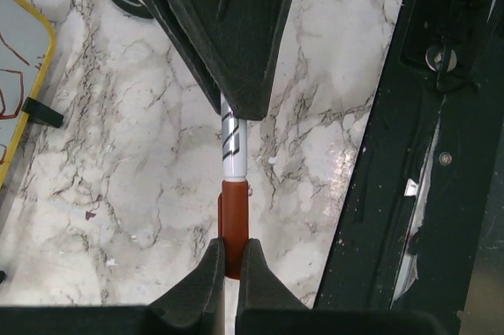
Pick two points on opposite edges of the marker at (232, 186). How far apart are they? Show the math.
Real size ~ 1.0 cm
Opposite edges: (221, 186), (248, 186)
Apparent size = 248 - 221 = 27 px
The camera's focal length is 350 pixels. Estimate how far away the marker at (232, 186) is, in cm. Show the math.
Depth = focal length * real size / apparent size = 350 * 1.0 / 27 = 13.0 cm
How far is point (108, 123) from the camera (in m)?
0.312
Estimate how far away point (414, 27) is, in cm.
33.4
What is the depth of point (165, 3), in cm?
12.5
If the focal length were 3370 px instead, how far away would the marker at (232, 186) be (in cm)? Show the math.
Depth = focal length * real size / apparent size = 3370 * 1.0 / 27 = 124.8 cm
